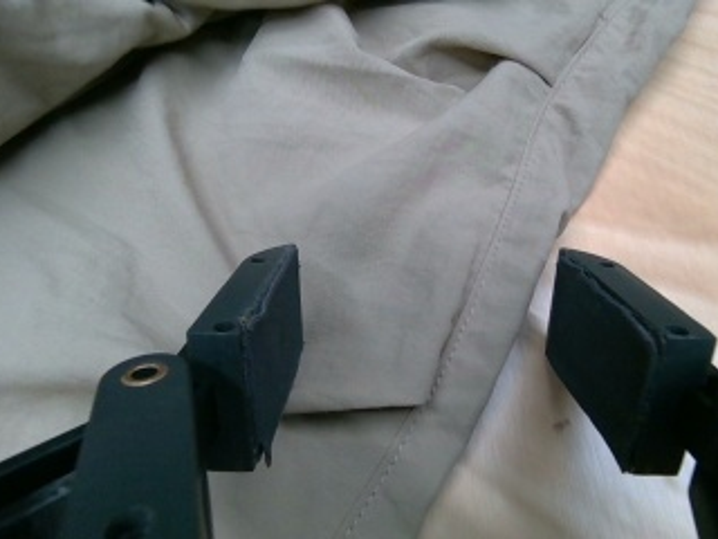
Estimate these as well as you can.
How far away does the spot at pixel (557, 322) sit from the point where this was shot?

around 86 millimeters

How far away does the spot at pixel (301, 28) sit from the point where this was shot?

around 156 millimeters

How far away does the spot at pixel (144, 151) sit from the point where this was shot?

around 129 millimeters

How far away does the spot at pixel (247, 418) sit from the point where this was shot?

around 68 millimeters

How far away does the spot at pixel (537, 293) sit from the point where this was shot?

around 95 millimeters

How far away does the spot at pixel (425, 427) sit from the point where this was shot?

around 84 millimeters

